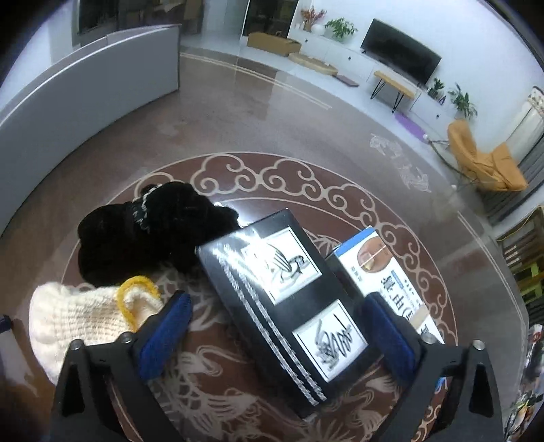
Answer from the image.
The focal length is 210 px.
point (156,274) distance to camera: 4.5in
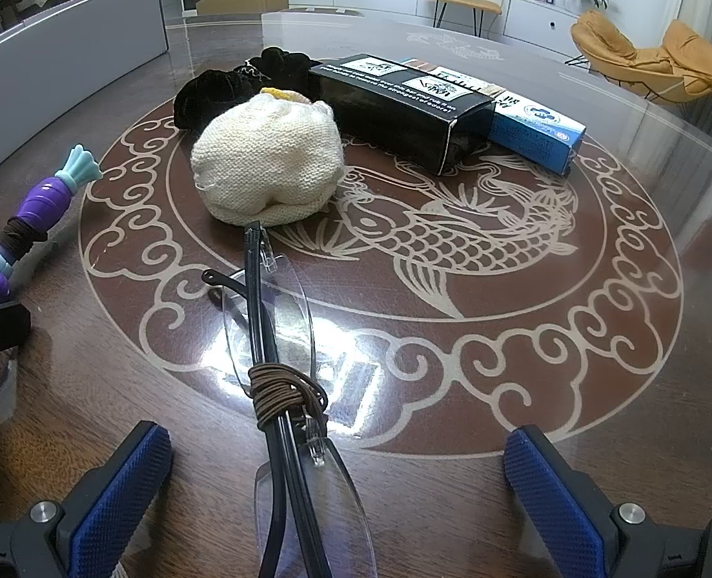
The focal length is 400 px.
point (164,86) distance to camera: 11.5in
